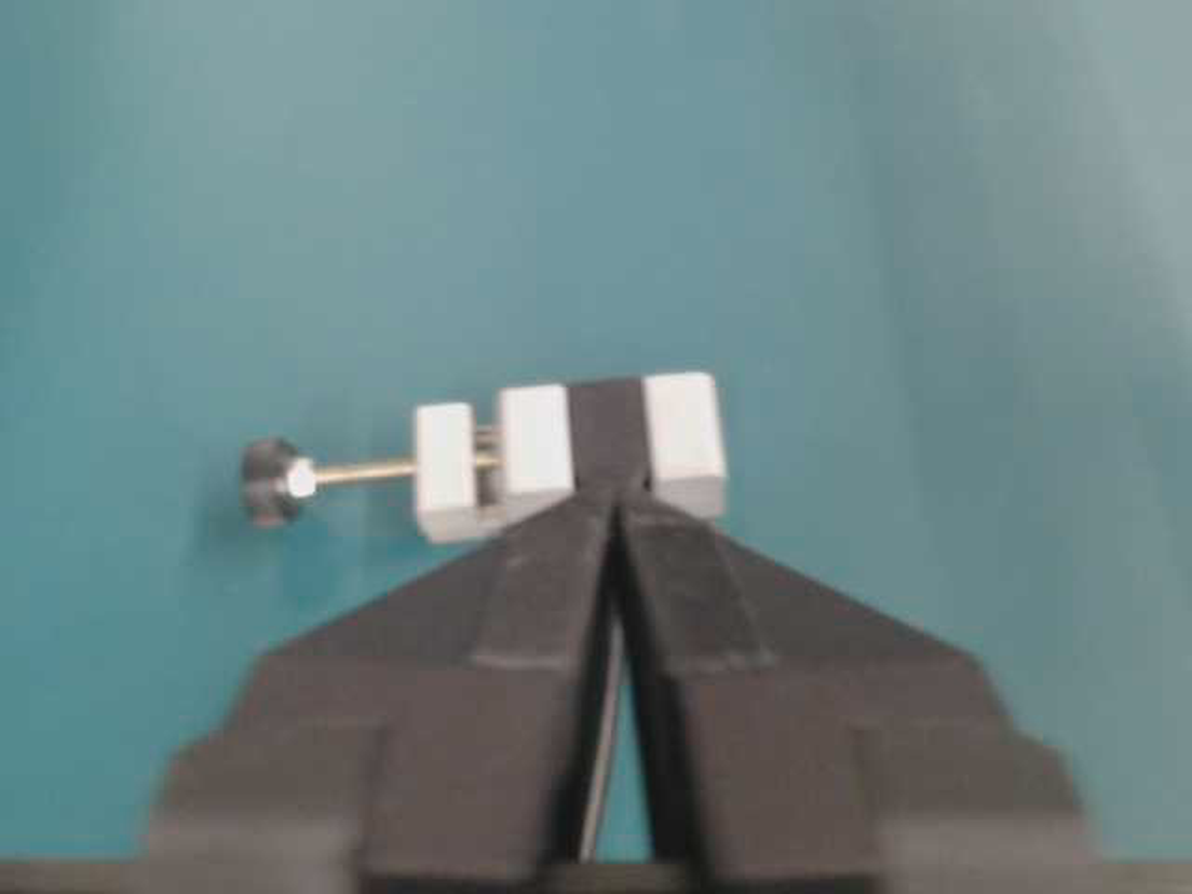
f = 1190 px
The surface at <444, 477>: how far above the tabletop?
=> 20 mm
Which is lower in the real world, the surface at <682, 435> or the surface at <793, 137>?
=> The surface at <793, 137>
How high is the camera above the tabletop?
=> 235 mm
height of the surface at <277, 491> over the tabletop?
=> 22 mm
